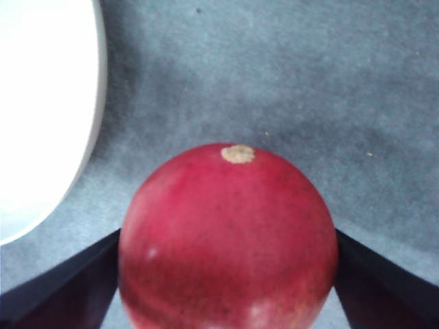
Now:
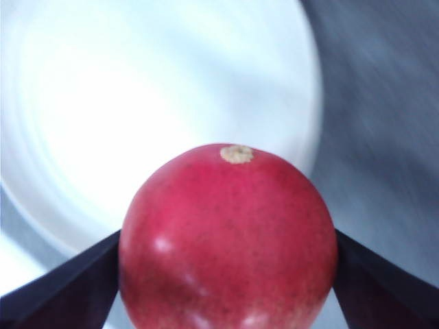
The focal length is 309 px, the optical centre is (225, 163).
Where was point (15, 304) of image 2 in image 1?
on the gripper
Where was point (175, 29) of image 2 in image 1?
out of view
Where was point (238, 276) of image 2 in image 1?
moved
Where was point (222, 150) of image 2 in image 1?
moved
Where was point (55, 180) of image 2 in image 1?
out of view
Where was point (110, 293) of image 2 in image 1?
on the gripper
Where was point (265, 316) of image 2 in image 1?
moved
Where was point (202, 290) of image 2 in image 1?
moved
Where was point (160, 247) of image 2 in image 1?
moved
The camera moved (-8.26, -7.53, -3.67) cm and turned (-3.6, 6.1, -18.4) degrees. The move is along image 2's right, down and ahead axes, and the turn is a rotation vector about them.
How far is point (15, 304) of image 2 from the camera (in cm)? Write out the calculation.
Same point in image 1: it moves with the camera, so can't triangulate
Depth ≈ 7.2 cm
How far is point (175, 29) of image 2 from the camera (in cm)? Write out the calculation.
Same point in image 1: out of view, so can't triangulate
Depth ≈ 17.5 cm
